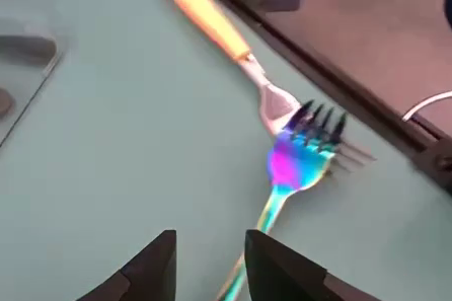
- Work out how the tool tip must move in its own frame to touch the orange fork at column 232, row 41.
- Right: 2.2 cm, up: 7.0 cm and forward: 12.0 cm
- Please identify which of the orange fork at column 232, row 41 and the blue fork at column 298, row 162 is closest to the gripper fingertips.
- The blue fork
